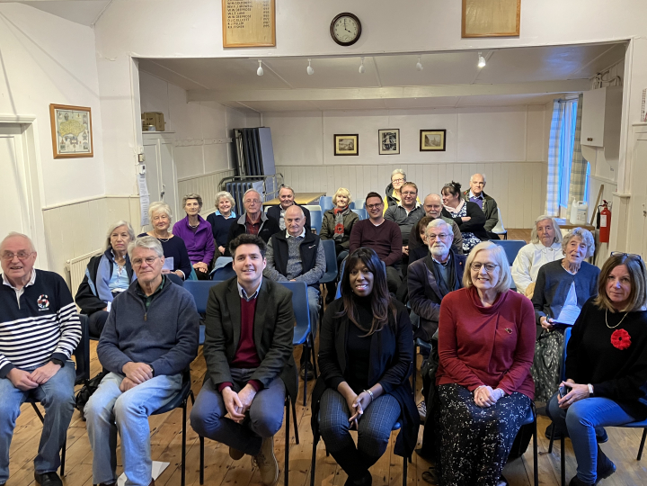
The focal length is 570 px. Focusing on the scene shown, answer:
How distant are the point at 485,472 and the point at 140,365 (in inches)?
65.0

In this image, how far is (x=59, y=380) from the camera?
2848 mm

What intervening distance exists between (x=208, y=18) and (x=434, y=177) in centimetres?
713

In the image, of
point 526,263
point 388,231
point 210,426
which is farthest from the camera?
point 388,231

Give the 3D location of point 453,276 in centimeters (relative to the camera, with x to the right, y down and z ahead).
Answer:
(80, 21, 355)

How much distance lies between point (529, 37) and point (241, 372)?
151 inches

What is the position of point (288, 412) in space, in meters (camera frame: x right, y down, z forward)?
(-0.18, 0.85, 2.88)

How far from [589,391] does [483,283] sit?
69 centimetres

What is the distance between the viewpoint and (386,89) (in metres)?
8.74

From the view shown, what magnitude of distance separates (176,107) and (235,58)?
10.3 feet

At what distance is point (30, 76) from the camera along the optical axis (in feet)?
15.3

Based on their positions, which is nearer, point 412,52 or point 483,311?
point 483,311

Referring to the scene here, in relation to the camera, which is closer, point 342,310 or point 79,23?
point 342,310

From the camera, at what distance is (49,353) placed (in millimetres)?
2960

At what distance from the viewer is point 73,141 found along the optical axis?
5218 mm

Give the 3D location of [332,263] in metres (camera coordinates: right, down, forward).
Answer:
(0.07, 0.17, 4.77)

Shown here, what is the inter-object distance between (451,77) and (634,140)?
3.24m

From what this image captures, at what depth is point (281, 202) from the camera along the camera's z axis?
5.58 m

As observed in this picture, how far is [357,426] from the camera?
258cm

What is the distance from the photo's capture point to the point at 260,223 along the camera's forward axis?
501cm

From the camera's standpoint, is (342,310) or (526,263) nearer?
(342,310)

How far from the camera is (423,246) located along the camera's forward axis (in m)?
4.08

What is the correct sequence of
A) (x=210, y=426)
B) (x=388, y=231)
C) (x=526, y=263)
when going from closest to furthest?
(x=210, y=426)
(x=526, y=263)
(x=388, y=231)
